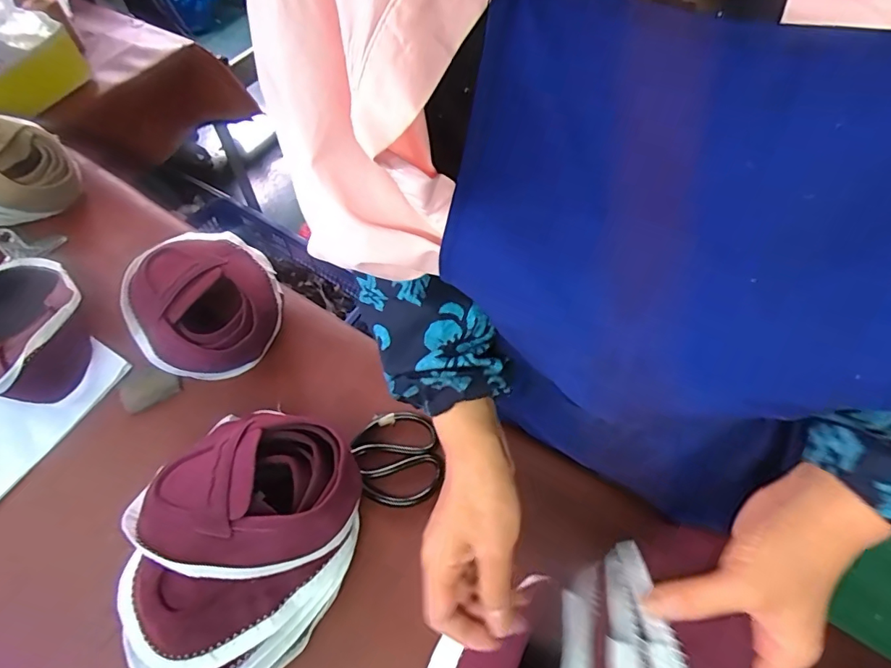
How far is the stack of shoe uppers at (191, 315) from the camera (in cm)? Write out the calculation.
Endpoints: (119, 304), (283, 304)
Actual span: about 21.3 cm
Span in the image = 283 - 119 = 164 px
Focal length: about 490 px
Distance from the camera = focal length * actual span / span in the image = 490 * 21.3 / 164 = 63.6 cm
